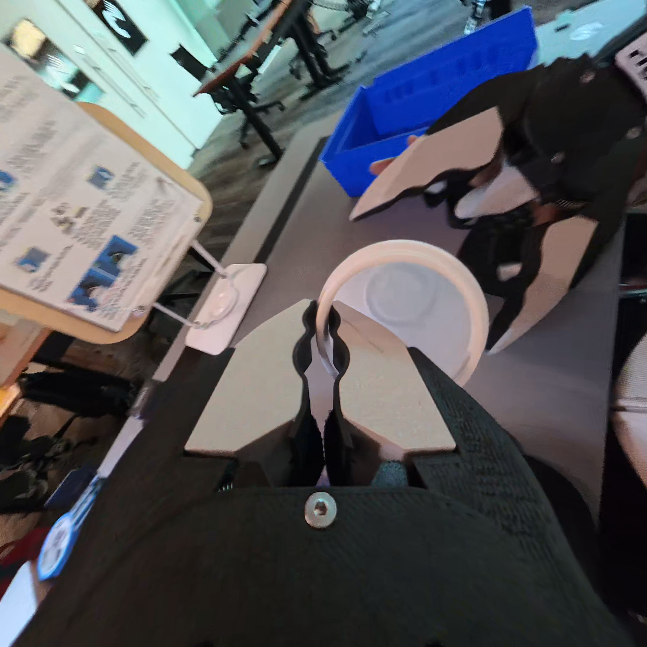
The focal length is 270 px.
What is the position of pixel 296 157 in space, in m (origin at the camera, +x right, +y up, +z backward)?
(-0.080, 0.486, -0.796)

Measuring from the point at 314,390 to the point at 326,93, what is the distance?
3.377 meters

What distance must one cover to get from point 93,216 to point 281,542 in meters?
0.554

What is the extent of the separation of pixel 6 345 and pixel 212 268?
1259 mm

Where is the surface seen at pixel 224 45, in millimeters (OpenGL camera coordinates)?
(-1531, 4302, -4203)

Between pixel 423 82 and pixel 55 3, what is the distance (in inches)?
207.58

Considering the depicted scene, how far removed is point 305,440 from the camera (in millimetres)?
353

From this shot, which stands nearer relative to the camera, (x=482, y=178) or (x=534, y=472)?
(x=482, y=178)

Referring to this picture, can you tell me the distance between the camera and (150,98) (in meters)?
3.923

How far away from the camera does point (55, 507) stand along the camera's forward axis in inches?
18.44

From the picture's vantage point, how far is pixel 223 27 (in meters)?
4.033

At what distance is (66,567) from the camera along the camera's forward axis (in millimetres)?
46

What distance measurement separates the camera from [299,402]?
0.075 m

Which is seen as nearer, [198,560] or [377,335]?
[198,560]

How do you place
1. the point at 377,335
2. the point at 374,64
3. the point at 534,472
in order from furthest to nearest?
the point at 374,64 > the point at 534,472 > the point at 377,335

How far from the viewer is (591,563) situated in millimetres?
190

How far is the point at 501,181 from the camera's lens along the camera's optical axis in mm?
179

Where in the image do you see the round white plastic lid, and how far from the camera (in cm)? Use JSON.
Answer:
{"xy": [406, 301], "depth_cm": 13.3}
